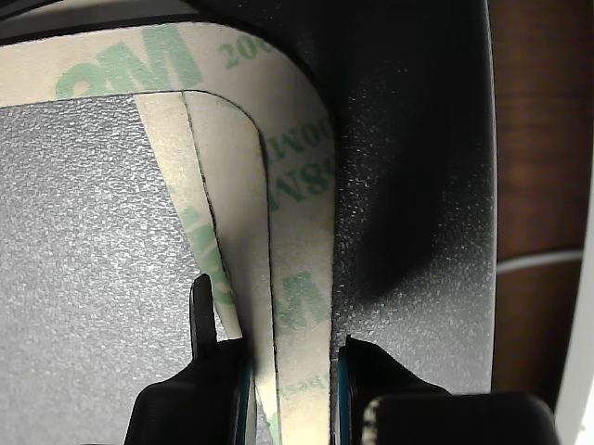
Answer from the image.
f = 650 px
[request] In this picture, how far from the camera is the point at (419, 285)?
[reply] 13.3 centimetres
[request] In this picture, how far from the camera is the point at (39, 200)?
[reply] 12.1 centimetres
[request] In this picture, how far from the camera is the point at (440, 247)?
[reply] 12.8 centimetres
[request] In this picture, how far from the camera is the point at (459, 298)?
[reply] 13.6 centimetres
[request] In this picture, how far from the camera is the point at (148, 194)?
[reply] 12.1 centimetres
